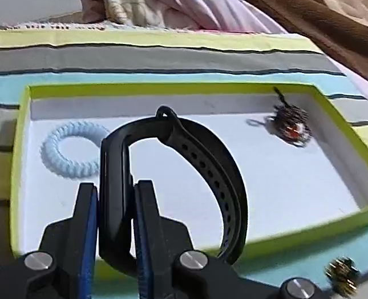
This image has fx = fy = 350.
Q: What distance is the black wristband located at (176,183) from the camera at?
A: 254 millimeters
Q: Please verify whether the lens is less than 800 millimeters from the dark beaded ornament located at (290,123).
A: yes
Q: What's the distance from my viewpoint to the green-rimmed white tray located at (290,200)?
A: 265 millimeters
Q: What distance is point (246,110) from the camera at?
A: 332 millimeters
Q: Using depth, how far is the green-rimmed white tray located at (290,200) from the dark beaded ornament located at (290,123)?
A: 83 millimeters
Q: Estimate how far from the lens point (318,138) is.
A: 331 millimeters
